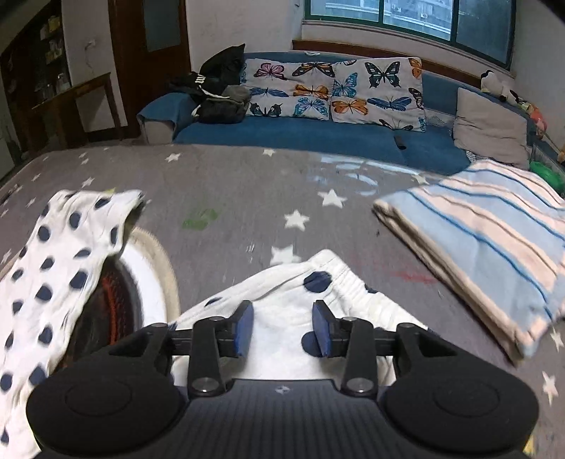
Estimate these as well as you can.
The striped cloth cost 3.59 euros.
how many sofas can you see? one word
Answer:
One
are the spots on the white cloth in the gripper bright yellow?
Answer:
No, they're dark navy or black
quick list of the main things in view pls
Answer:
Gripper, spotted cloths, striped cloth, starry tabletop, sofa, cushions, window, door
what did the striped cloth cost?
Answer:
3.59 euros
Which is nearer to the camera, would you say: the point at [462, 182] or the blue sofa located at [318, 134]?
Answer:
point at [462, 182]
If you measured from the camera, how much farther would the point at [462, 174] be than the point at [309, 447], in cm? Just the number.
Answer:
21.9
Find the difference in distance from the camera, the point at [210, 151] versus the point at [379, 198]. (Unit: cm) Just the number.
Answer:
8.6
